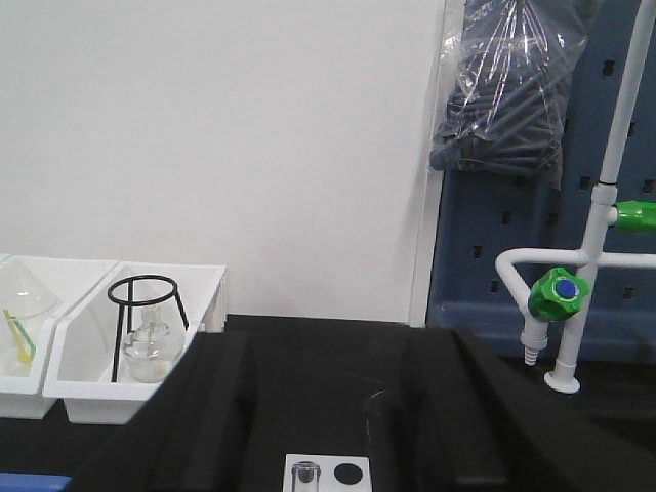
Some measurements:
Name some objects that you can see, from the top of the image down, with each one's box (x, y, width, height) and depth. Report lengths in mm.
1. clear plastic bag: [430, 0, 171, 189]; 644 mm
2. white pipe green tap: [496, 0, 160, 394]; 601 mm
3. white plastic tray: [0, 256, 117, 163]; 750 mm
4. white plastic tray: [43, 262, 182, 162]; 597 mm
5. black metal ring stand: [108, 275, 81, 107]; 628 mm
6. glass vial: [122, 305, 62, 78]; 639 mm

